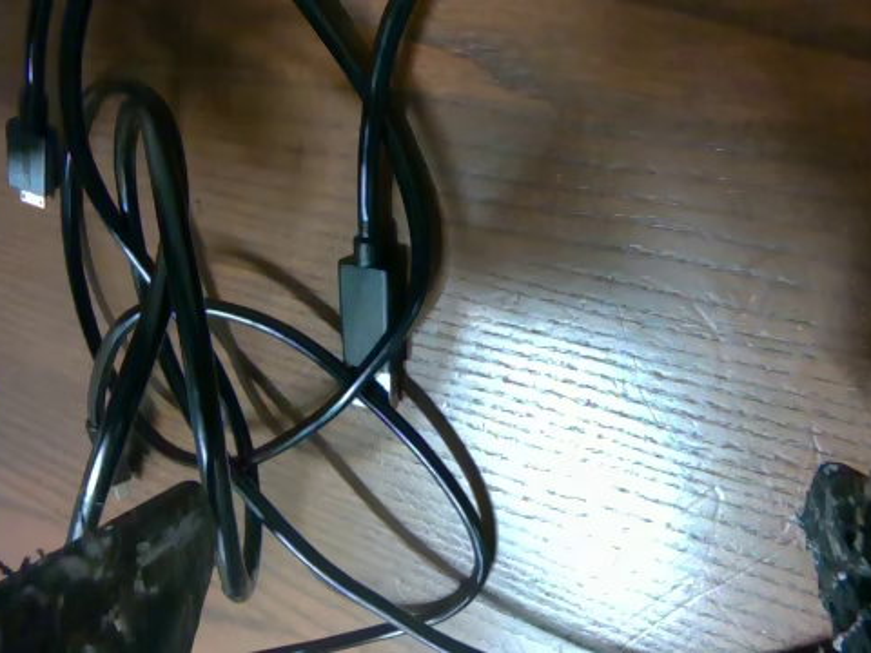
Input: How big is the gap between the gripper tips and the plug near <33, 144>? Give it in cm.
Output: 16.5 cm
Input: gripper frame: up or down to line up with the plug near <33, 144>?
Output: up
